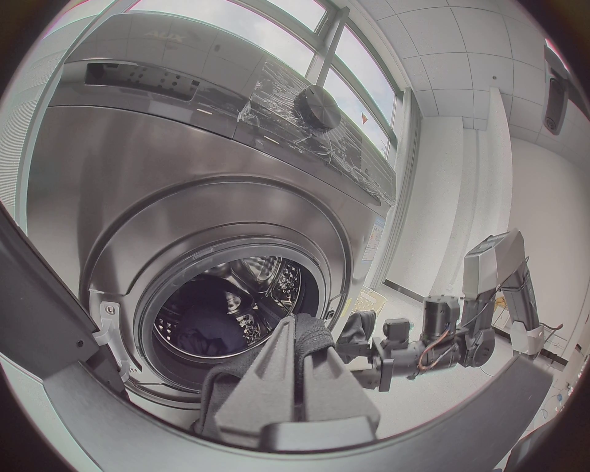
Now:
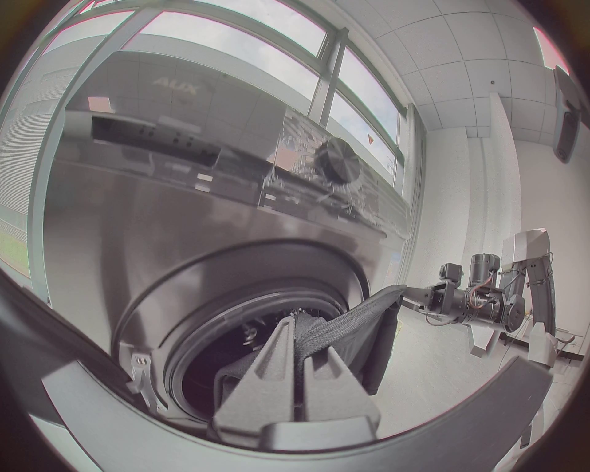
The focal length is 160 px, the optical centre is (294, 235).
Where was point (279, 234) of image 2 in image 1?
[253, 171]
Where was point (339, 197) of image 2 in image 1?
[318, 143]
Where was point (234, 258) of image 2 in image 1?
[206, 192]
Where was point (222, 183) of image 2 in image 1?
[196, 114]
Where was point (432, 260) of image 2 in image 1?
[418, 244]
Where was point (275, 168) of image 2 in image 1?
[250, 103]
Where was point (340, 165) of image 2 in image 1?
[319, 111]
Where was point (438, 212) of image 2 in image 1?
[427, 197]
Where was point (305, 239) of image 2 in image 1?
[281, 180]
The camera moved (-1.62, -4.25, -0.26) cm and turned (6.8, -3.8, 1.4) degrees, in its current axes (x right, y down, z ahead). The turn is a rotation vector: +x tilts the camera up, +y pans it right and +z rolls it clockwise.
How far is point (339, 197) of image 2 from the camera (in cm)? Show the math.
In image 1: (318, 143)
Lens distortion: too large to triangulate
Estimated depth ≈ 18.0 cm
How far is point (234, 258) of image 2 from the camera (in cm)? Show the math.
In image 1: (206, 192)
Lens distortion: too large to triangulate
Estimated depth ≈ 14.3 cm
